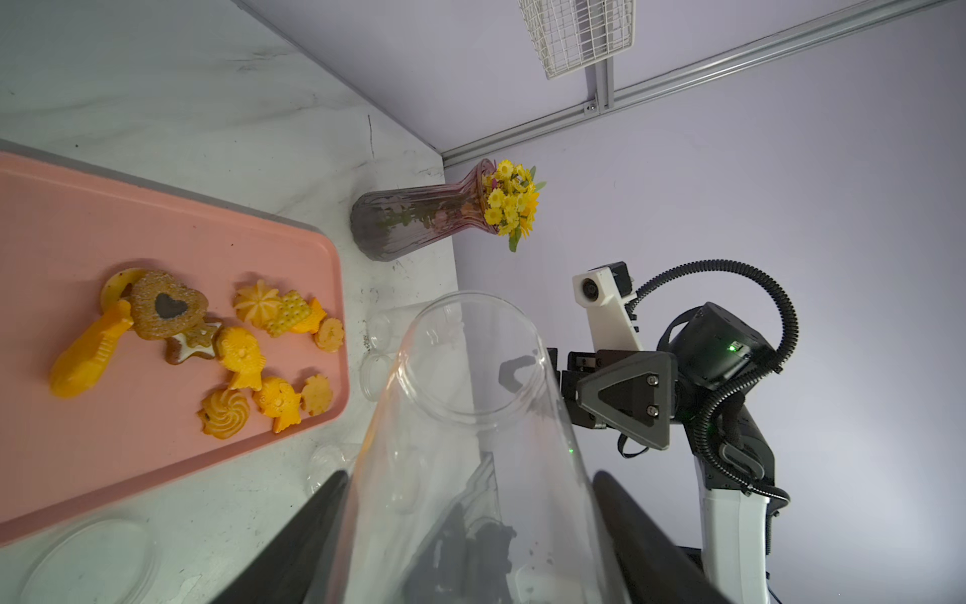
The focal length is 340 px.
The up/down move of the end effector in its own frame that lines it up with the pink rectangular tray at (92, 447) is 10.7 cm down.
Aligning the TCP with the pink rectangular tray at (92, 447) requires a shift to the left.
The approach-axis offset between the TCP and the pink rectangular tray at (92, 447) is 10.5 cm.
